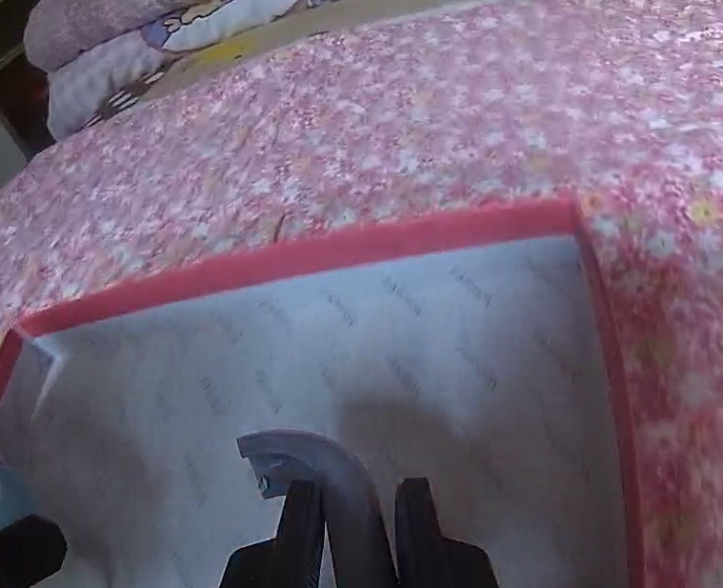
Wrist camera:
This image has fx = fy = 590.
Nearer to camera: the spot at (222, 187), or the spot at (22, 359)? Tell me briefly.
The spot at (22, 359) is nearer.
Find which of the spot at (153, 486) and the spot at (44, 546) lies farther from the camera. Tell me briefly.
The spot at (153, 486) is the farther one.
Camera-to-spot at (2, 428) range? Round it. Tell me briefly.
26cm.
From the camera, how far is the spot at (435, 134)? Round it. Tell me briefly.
33cm.
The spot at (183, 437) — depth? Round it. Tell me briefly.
It's roughly 22cm from the lens.
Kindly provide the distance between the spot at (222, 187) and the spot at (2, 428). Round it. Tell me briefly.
It comes to 20cm.
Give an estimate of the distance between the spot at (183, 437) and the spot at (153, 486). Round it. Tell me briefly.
My estimate is 2cm.
